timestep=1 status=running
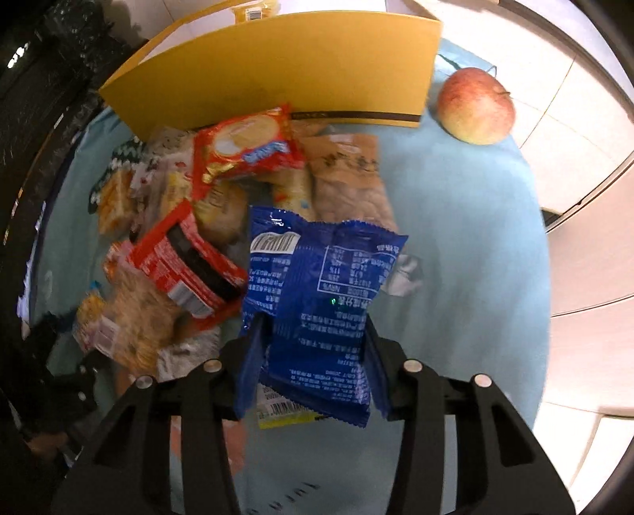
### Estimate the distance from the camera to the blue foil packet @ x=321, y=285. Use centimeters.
Approximately 10.2 centimeters

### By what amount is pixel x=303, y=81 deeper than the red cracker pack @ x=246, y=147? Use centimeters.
Approximately 2.3 centimeters

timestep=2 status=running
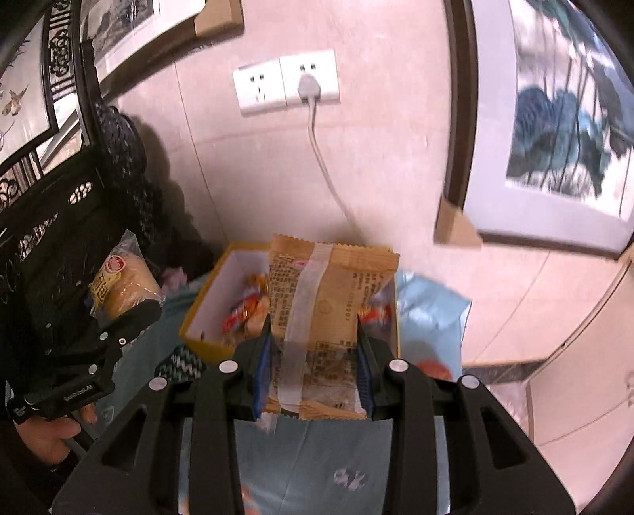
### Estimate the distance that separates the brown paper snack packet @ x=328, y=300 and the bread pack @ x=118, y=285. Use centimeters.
Approximately 14.8 centimeters

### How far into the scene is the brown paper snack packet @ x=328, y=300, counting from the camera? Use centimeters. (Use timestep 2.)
Approximately 10.1 centimeters

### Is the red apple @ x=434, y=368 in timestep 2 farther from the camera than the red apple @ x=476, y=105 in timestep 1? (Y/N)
Y

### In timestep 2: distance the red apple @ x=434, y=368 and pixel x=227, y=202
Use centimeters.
Approximately 49.8 centimeters

